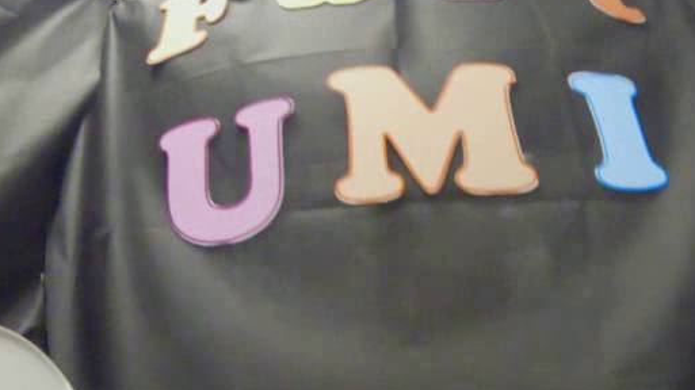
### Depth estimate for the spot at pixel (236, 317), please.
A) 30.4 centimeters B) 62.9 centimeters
B

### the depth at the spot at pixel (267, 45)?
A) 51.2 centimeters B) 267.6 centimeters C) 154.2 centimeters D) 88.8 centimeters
D

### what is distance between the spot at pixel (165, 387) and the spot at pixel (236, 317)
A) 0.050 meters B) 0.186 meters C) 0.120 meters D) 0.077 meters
B

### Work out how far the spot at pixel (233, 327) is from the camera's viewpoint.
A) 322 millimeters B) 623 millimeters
B

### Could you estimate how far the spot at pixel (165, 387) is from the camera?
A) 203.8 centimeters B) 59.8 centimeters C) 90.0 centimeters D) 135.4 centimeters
B

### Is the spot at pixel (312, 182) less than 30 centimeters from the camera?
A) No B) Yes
A

